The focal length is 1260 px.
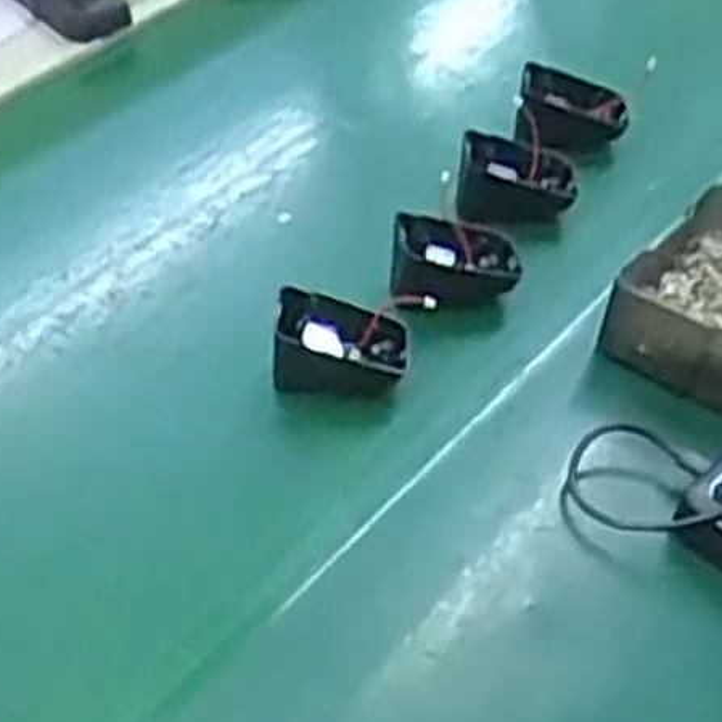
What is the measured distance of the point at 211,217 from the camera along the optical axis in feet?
2.453

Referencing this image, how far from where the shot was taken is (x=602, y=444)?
60.5 cm

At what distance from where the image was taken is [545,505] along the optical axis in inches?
22.45

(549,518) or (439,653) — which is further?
(549,518)

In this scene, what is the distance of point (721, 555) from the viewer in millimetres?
555

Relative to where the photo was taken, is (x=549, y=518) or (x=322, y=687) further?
(x=549, y=518)

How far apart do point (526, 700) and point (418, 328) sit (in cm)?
22.7

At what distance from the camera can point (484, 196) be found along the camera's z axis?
2.403 feet

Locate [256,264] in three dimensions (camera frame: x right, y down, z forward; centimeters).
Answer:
(-6.2, -5.5, 74.7)

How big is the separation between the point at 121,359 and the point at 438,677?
0.261 m

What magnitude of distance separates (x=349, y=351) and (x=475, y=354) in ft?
0.238

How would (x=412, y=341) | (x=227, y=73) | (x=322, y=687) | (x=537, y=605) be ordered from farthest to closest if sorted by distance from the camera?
(x=227, y=73) > (x=412, y=341) > (x=537, y=605) > (x=322, y=687)

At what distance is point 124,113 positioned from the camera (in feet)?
2.984

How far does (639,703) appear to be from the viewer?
489mm

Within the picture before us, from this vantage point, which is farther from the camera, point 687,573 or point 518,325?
point 518,325

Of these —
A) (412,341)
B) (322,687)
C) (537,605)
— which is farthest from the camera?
(412,341)

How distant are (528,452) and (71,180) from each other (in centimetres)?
41.9

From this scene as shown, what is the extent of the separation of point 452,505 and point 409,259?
5.68 inches

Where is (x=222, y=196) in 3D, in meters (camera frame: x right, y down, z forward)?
(-0.083, -0.096, 0.766)

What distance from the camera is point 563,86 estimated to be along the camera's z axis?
32.16 inches

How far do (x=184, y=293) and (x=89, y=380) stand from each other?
79 mm

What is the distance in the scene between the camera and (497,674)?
0.494 metres

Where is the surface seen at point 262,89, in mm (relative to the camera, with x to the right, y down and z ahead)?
(-78, -209, 1019)
